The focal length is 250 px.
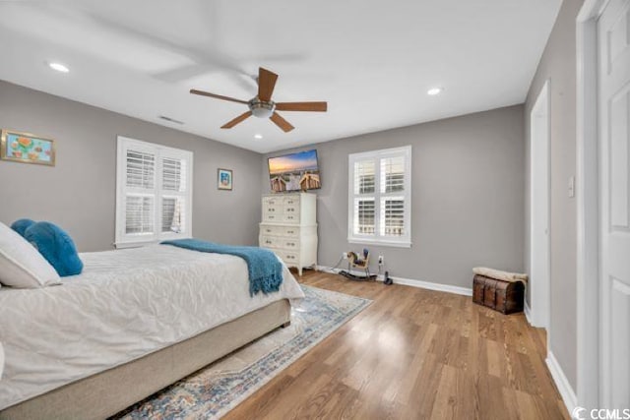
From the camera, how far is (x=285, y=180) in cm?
512

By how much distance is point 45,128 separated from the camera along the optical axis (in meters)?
2.87

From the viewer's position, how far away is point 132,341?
4.49 feet

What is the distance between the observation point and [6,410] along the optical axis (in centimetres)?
102

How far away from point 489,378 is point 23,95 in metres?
5.14

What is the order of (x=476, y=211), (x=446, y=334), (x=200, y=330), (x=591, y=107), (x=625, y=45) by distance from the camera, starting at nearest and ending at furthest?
1. (x=625, y=45)
2. (x=591, y=107)
3. (x=200, y=330)
4. (x=446, y=334)
5. (x=476, y=211)

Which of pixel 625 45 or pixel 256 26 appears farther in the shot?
pixel 256 26

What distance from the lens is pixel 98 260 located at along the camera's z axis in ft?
6.43

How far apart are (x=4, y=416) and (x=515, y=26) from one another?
143 inches

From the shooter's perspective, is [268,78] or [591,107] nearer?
[591,107]

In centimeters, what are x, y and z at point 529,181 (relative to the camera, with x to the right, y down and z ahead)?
(230, -31, 265)

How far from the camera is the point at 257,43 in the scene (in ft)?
6.64

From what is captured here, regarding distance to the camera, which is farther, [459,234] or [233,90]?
[459,234]

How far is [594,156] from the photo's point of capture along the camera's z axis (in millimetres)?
1229

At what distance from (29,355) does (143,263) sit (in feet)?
2.76

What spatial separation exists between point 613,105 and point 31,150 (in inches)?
190

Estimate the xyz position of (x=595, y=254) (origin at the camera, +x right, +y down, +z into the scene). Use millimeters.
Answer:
(1394, 221, 1228)

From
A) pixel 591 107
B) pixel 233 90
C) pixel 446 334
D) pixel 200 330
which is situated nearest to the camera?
pixel 591 107

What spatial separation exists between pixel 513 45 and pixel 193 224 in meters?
4.69

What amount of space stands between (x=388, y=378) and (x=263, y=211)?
12.4 feet

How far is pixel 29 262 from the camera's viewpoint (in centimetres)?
118

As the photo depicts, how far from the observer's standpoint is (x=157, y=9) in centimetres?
169

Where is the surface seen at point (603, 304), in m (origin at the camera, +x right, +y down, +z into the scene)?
(1.37, 0.45, 1.17)
